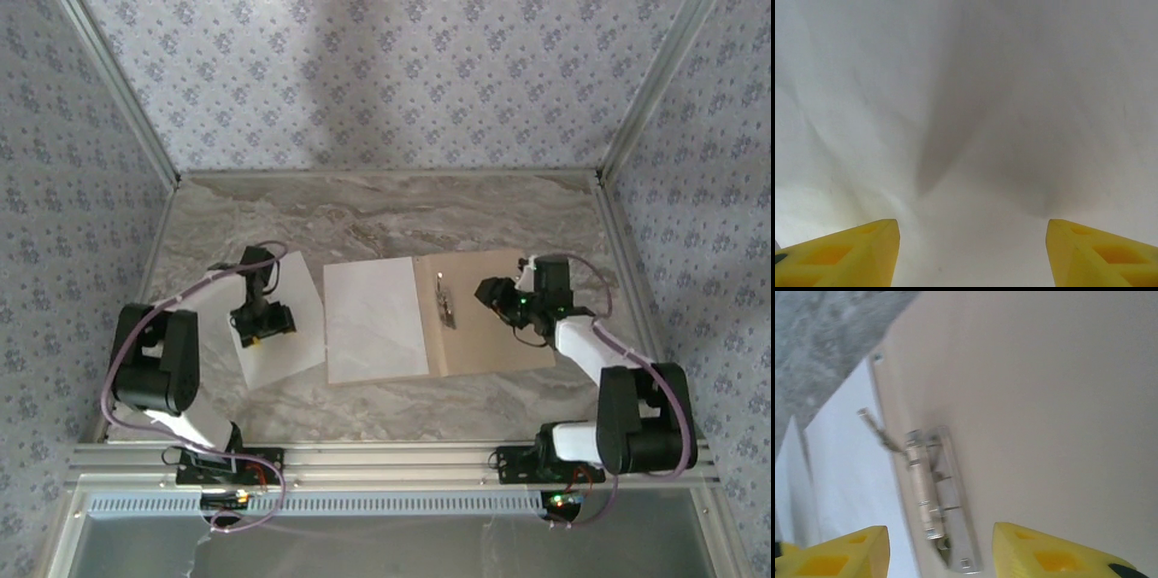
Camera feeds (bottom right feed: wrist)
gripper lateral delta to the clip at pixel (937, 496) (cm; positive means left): +0.1
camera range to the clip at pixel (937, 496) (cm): 20.1
